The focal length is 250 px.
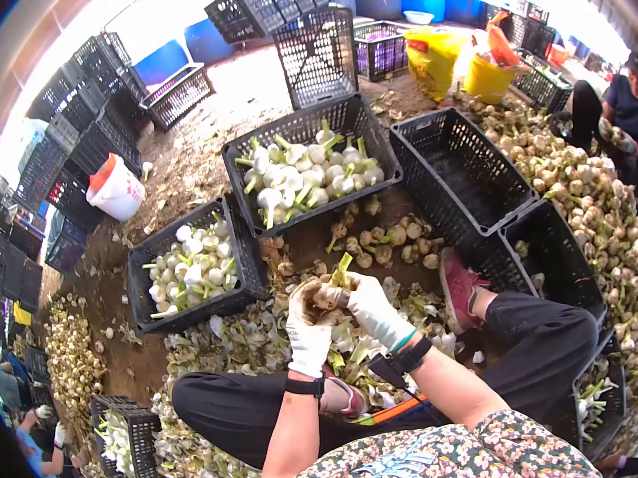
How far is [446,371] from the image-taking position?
0.281m

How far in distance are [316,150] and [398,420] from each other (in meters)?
0.770

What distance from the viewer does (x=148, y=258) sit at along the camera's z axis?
731mm

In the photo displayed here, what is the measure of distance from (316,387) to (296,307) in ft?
0.436

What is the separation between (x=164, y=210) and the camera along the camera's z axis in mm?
906

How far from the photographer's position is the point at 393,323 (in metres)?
0.330

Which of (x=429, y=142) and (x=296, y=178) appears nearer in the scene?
(x=296, y=178)

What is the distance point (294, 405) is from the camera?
307 millimetres

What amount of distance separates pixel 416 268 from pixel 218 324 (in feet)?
2.164

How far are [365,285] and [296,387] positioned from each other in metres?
0.196

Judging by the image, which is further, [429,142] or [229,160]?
[429,142]

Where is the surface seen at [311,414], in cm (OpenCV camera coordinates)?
(-1.7, 27.3, 31.2)

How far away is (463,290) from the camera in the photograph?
1.913 feet

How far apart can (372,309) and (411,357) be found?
9.5cm

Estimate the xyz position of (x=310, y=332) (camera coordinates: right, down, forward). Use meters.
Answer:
(-0.014, 0.141, 0.355)

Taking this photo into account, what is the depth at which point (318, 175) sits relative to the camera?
70.7 cm

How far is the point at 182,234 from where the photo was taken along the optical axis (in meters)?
0.686

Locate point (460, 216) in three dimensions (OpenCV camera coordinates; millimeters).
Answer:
(371, -64, 570)

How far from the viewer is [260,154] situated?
0.675 m

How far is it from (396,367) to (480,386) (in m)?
0.139
